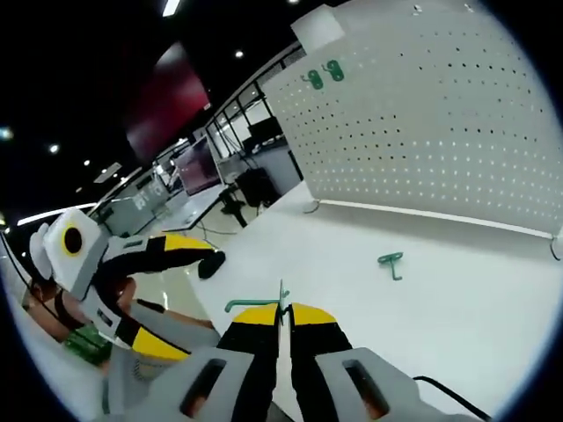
[request] is the spot at pixel (322, 316) nearer to camera compared to the mounted hooks seen at (318, 78)
Return a boolean.
[reply] true
[request] Where along the depth axis is the spot at pixel (398, 145), counting from the camera (mm)?
[reply] 273 mm
[request] What distance separates the spot at pixel (298, 108) from the camera (mm)?
[reply] 375 mm
[request] Camera-to-spot at pixel (378, 322) range (mm)?
[reply] 198 mm
[request] Pick the farther one: the spot at pixel (191, 91) or the spot at pixel (429, 140).
[reply] the spot at pixel (191, 91)
[request] Is the spot at pixel (265, 221) nearer than 900 mm to the camera or not? Return a boolean.
[reply] true
[request] Can you estimate how far the spot at pixel (322, 316) is from the spot at pixel (378, 322) (mm)?
[reply] 179 mm
